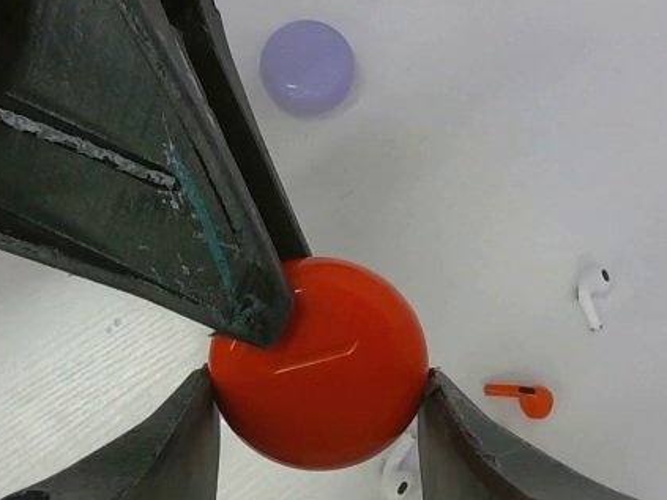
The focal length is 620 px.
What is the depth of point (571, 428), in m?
0.302
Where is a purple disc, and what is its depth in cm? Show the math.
Pixel: (308, 62)
Edges: (260, 67), (353, 67)
Apparent size = 353 - 260 = 93 px
Physical size ~ 4.8 cm
Depth = focal length * physical size / apparent size = 620 * 4.8 / 93 = 32.0 cm
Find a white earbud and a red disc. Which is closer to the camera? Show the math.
White earbud: pixel (595, 279), depth ~ 30.5 cm
Red disc: pixel (319, 401), depth ~ 13.2 cm
Compare the depths: 13.2 < 30.5
Answer: red disc
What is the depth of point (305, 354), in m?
0.130
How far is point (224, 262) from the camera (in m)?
0.122
